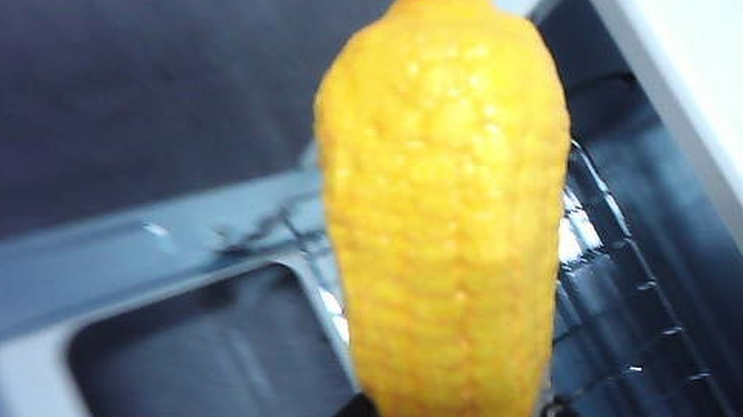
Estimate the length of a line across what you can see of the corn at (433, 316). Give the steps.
Physical span ~ 3.3 cm
Opposite edges: (346, 316), (553, 316)
Span in the image = 553 - 346 = 207 px
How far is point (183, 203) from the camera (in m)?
0.259
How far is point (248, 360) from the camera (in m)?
0.295
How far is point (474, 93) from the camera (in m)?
0.091
